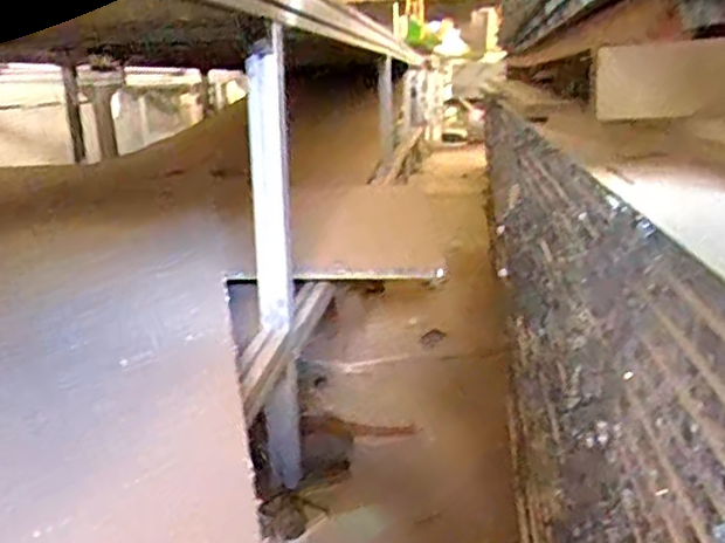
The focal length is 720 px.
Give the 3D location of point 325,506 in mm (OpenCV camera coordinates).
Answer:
(-59, 377, 1165)

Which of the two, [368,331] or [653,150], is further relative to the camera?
[368,331]

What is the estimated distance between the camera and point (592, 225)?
49.4cm

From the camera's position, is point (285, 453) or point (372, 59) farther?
point (372, 59)

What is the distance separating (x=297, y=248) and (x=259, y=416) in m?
1.72

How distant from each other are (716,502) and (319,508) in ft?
3.20

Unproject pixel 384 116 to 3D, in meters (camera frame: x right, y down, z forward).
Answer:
(0.078, -0.556, 2.598)

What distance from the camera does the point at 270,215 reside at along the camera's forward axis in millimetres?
975

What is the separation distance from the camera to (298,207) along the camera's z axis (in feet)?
9.15

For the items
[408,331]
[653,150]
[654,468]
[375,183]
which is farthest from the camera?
[375,183]

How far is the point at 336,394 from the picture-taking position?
168.0cm

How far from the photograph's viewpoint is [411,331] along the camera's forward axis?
7.105ft

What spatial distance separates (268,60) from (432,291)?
5.415ft

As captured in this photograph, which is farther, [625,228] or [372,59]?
[372,59]

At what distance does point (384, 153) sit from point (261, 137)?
1729 millimetres

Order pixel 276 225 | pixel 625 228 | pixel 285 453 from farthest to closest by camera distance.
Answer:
1. pixel 285 453
2. pixel 276 225
3. pixel 625 228

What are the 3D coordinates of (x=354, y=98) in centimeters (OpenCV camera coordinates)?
(-2.6, -60.0, 251.8)

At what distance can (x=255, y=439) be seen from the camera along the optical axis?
41.58 inches

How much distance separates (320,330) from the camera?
1.65 m

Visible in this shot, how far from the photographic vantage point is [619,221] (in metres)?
0.40

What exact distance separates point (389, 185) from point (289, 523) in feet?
5.71

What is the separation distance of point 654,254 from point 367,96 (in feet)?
7.39

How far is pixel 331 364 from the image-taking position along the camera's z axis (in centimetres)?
165.8
